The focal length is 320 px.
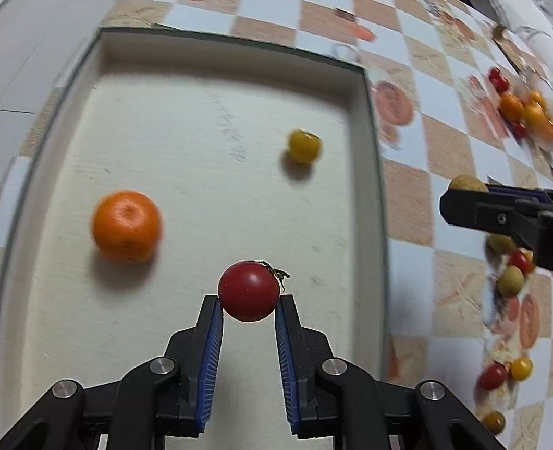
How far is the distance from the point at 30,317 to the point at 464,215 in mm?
244

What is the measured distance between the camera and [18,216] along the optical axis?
13.2 cm

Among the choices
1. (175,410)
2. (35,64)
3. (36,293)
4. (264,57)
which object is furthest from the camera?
(35,64)

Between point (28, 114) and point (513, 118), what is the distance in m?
1.180

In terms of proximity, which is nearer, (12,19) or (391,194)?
(391,194)

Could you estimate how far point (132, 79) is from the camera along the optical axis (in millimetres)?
209

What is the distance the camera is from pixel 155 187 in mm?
187

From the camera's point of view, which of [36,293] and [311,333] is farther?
[36,293]

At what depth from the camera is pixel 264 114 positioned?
22.3 centimetres

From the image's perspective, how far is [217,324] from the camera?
9.9 cm

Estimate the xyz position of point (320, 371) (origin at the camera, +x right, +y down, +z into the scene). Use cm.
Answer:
(1.2, 3.7, 7.5)

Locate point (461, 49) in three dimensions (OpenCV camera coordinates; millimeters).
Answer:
(263, -239, 344)

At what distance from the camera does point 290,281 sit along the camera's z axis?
7.43 inches

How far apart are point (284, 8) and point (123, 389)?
0.351m

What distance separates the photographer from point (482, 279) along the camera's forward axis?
22.8 centimetres

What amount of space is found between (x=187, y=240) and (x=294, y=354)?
117mm

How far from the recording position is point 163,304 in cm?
16.7
